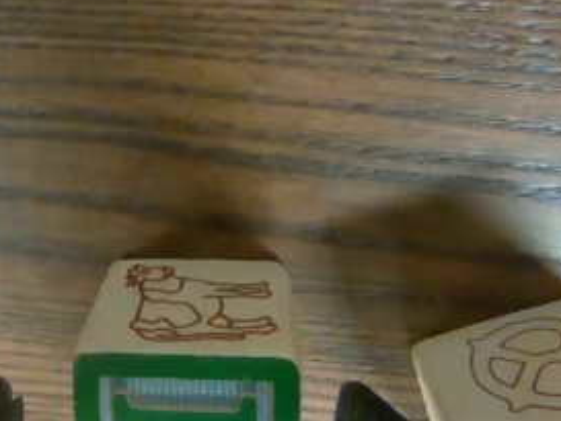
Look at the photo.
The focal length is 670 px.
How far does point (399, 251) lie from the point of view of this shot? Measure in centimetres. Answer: around 11.7 centimeters
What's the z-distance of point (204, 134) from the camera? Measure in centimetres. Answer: around 10.8 centimeters
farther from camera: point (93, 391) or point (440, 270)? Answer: point (440, 270)
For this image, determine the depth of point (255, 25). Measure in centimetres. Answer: around 10.4 centimeters
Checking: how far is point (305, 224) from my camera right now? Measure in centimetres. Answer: around 11.4 centimeters
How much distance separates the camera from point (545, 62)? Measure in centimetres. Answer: around 10.8 centimeters
